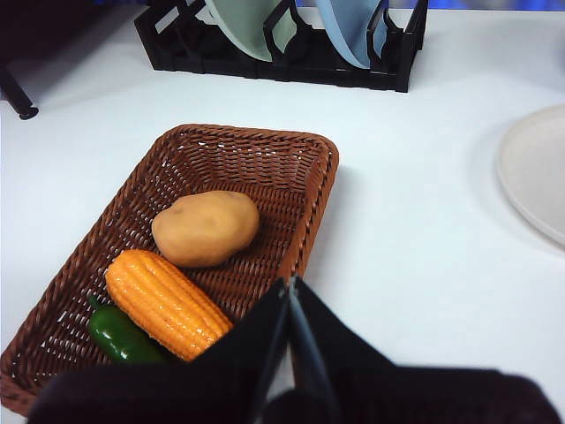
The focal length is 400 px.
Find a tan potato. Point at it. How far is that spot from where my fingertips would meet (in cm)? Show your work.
Where the fingertips would meet: pixel (289, 287), depth ≈ 13.4 cm
Tan potato: pixel (207, 227), depth ≈ 32.8 cm
Forward = object depth − fingertip depth = 32.8 − 13.4 = 19.4 cm
Right of the fingertips ≈ -6.8 cm
Down from the fingertips ≈ -1.2 cm
Distance = √(forward² + right² + down²) = √(19.4² + (-6.8)² + (-1.2)²) = 20.6 cm
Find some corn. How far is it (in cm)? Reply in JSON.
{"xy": [161, 300], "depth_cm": 30.1}
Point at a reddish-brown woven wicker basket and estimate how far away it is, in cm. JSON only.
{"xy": [285, 170], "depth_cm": 41.2}
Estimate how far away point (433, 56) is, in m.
0.581
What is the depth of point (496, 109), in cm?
48.7
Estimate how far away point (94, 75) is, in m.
0.671
